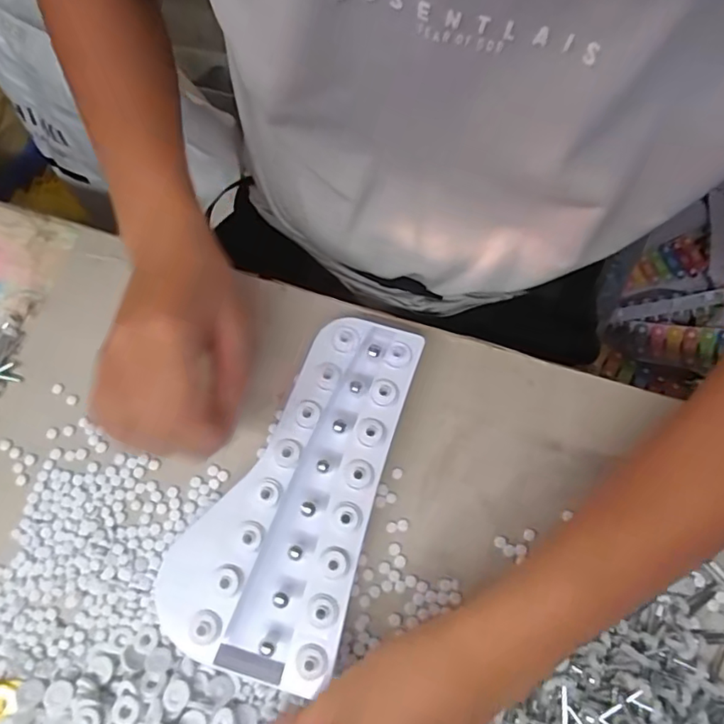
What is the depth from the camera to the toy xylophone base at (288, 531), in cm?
35.3
